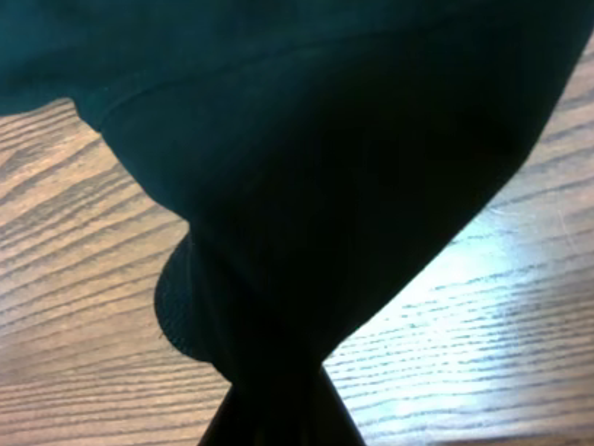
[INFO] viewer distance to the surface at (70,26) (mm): 169
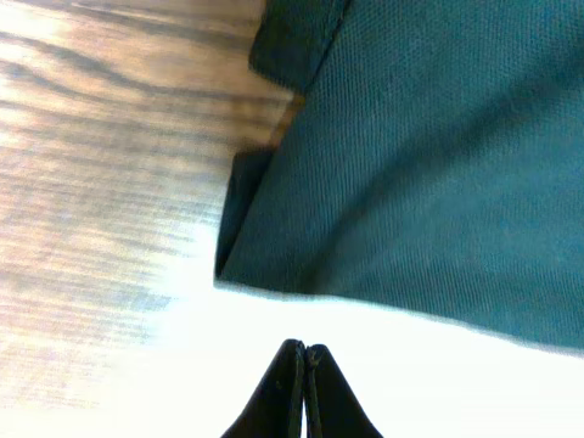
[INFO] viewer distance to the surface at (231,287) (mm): 119
